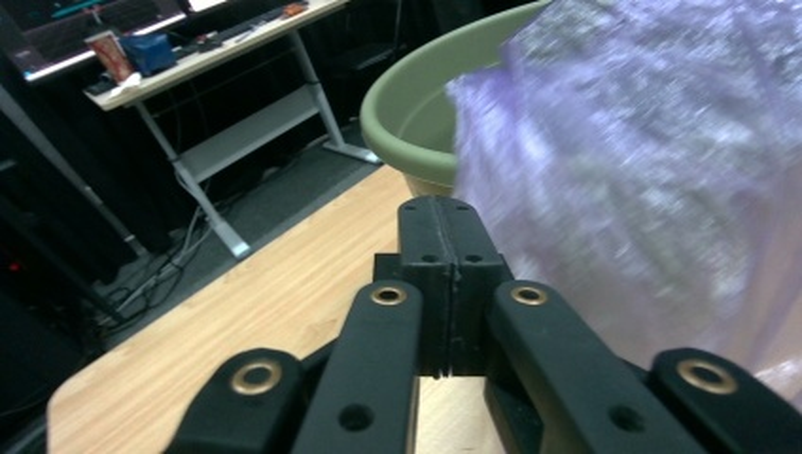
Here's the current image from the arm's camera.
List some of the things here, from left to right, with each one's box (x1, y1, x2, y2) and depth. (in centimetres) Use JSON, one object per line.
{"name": "white desk", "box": [91, 0, 380, 259], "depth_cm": 181.8}
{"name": "blue bag", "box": [119, 34, 176, 78], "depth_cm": 132.3}
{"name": "green plastic bowl", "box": [359, 2, 547, 195], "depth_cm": 25.8}

